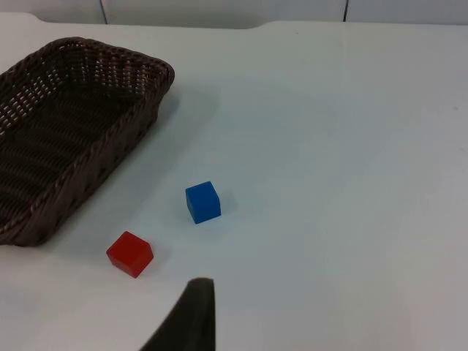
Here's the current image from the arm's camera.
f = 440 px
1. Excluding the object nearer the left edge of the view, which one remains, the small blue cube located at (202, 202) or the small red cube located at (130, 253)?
the small blue cube
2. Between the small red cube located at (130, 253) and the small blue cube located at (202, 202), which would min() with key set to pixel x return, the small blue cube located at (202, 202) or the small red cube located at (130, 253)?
the small red cube
